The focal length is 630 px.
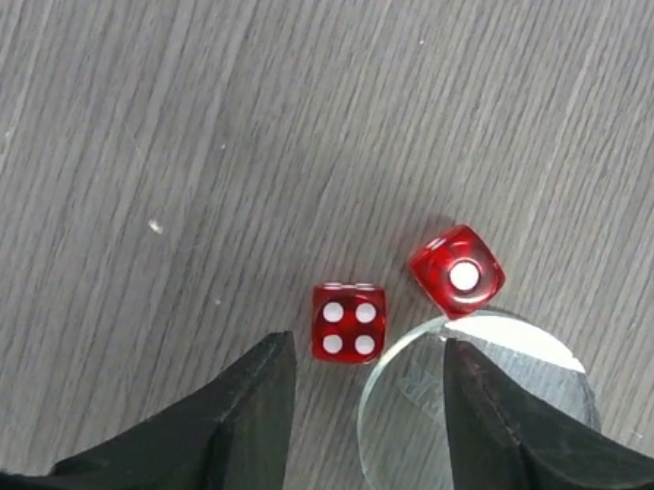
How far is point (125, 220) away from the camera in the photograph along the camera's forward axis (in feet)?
0.534

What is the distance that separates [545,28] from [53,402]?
0.519ft

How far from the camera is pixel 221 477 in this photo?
3.01 inches

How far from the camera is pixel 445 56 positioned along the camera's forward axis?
0.160 meters

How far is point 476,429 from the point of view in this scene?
0.296ft

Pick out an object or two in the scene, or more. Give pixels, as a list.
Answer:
- clear round disc (422,430)

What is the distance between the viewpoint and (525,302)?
164 millimetres

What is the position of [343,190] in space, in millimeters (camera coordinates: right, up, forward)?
(4, 14, 162)

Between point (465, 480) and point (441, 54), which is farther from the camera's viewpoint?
point (441, 54)

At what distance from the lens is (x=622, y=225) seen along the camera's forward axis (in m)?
0.162

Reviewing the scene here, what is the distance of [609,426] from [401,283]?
7.0cm

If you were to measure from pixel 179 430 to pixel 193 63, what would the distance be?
10.2 cm

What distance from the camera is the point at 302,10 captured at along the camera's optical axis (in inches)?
6.27

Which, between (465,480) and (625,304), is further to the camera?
(625,304)

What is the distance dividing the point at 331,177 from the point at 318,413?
62mm

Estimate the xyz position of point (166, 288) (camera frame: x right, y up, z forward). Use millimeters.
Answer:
(-40, -11, 164)

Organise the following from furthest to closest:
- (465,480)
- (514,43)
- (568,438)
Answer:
(514,43), (465,480), (568,438)

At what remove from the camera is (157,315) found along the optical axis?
164mm
